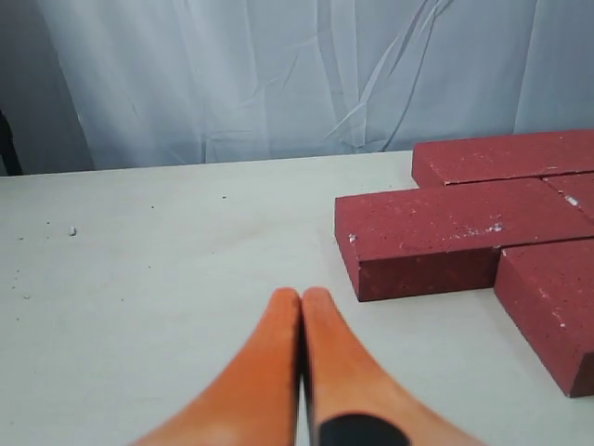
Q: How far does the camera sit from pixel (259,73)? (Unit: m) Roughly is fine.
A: 0.68 metres.
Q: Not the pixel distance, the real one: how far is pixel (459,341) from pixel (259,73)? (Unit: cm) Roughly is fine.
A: 46 centimetres.
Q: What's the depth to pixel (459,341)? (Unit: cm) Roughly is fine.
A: 38 centimetres.
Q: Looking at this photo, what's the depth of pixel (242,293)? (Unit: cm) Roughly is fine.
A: 45 centimetres.
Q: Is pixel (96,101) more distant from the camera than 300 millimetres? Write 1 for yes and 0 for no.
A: 1
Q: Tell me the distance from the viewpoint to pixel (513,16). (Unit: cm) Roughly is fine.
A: 65 centimetres.
